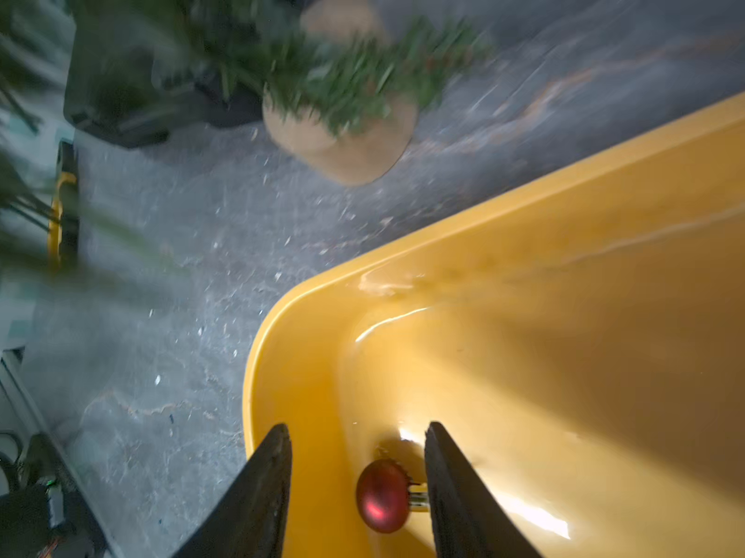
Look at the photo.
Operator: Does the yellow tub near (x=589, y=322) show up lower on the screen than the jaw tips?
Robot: no
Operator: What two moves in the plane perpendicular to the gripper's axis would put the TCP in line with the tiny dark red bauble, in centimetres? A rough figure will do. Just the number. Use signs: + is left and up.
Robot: (-1, -7)
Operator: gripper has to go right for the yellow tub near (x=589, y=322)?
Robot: yes
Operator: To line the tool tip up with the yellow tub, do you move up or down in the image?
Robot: up
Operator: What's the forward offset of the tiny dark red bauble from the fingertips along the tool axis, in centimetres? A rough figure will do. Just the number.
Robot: 3
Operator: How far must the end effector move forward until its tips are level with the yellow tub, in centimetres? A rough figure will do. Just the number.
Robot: 5
